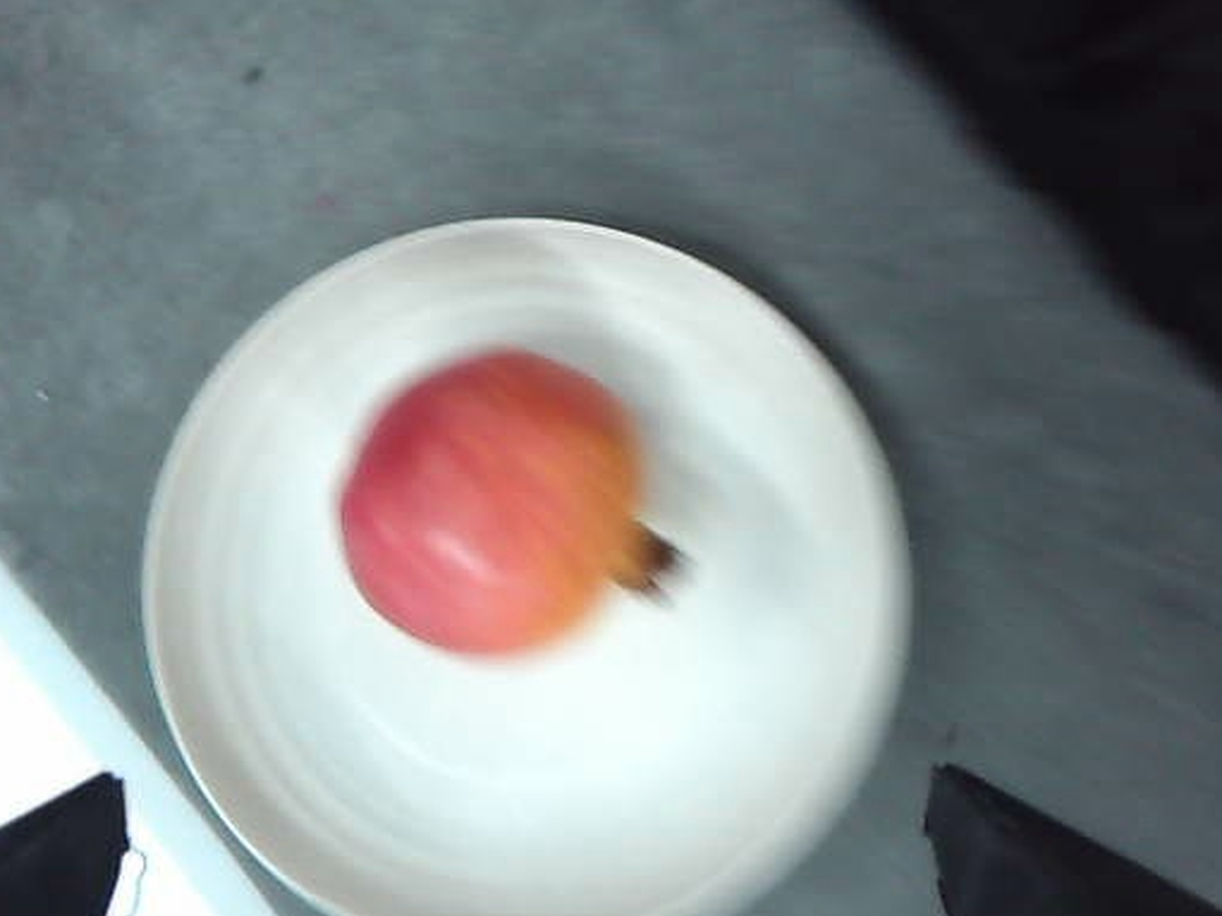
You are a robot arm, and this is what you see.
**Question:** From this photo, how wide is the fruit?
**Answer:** 2.9 in

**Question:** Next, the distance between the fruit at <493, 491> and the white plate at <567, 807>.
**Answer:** 4.3 in

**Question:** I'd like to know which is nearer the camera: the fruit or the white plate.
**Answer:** the fruit

